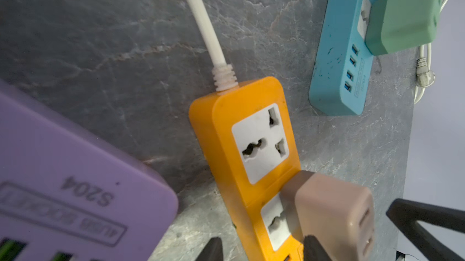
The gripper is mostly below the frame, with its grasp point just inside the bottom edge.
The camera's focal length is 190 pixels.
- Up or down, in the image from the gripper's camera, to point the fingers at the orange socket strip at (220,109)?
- up
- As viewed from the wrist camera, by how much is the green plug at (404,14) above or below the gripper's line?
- 106 millimeters up
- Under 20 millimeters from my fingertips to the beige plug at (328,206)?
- no
